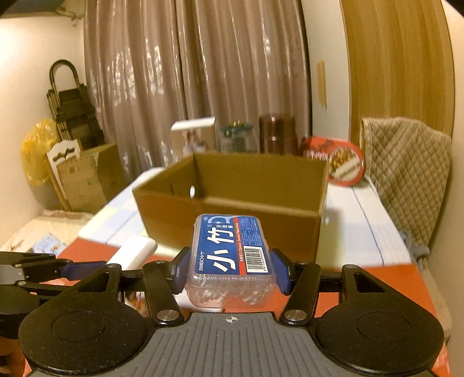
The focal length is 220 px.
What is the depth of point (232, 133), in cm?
61.3
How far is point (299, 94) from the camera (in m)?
1.319
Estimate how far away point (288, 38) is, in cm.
114.4
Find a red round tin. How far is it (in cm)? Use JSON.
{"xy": [339, 164], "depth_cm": 55.6}
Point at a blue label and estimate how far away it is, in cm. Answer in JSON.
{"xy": [230, 255], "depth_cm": 12.4}
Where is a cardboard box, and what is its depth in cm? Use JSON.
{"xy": [285, 229], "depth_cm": 27.7}
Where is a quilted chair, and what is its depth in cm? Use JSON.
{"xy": [406, 162], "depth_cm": 54.6}
